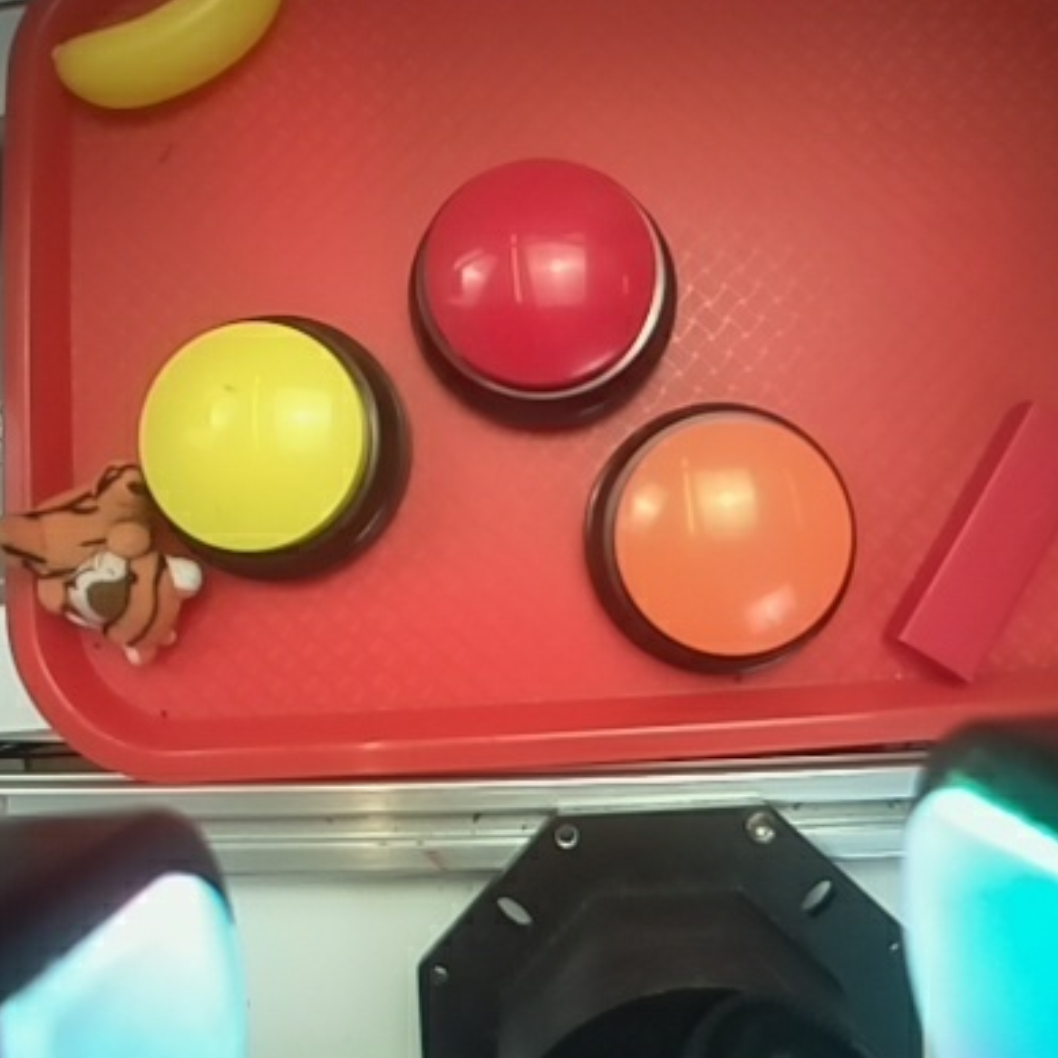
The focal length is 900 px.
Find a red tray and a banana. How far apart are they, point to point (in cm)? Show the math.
Red tray: at (898, 126), depth ≈ 33.6 cm
Banana: at (169, 25), depth ≈ 31.4 cm
Difference across the image ≈ 27.3 cm
Depth difference = 33.6 - 31.4 = 2.2 cm
Distance = √(difference across the image² + depth difference²) = √(27.3² + 2.2²) = 27.4 cm
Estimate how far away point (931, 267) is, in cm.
33.3
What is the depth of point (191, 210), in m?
0.327
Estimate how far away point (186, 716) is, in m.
0.317
